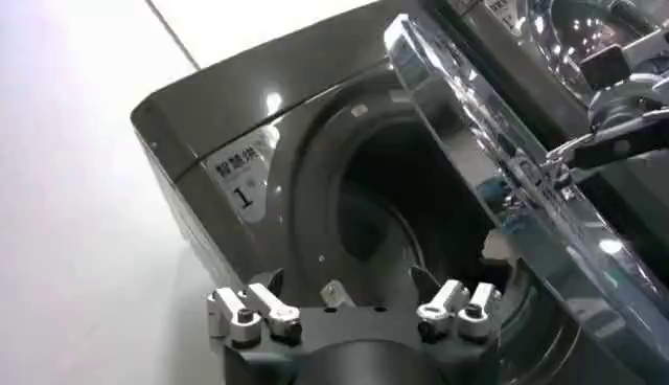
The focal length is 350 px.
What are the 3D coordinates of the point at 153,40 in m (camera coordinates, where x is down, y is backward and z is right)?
(-0.595, -1.337, -0.700)

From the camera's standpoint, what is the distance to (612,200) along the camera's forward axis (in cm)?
77.5

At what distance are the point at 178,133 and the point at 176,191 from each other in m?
0.09

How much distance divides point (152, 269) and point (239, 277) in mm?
779

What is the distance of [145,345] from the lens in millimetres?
1048

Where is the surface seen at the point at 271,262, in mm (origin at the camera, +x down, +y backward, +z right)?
(98, -488, -86)

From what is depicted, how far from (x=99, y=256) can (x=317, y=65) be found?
3.155 feet

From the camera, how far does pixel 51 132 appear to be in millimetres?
1166

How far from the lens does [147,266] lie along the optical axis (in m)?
1.11

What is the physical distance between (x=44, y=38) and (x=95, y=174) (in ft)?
1.75

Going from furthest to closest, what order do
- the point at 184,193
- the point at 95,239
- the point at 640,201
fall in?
the point at 95,239 > the point at 640,201 > the point at 184,193

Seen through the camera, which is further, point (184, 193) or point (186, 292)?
point (186, 292)

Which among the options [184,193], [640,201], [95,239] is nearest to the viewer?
[184,193]

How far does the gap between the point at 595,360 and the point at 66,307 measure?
131.3 centimetres

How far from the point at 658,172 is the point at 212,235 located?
0.94m

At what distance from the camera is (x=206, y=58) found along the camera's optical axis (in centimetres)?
138.6

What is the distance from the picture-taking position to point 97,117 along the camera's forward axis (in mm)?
1217

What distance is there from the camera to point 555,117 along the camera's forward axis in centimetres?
76.7

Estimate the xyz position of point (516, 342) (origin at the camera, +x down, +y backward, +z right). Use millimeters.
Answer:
(248, -568, 306)

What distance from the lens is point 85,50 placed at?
1.25 meters

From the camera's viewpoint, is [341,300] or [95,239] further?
[95,239]

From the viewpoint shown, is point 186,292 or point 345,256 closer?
point 345,256

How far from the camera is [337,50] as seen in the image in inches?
24.85
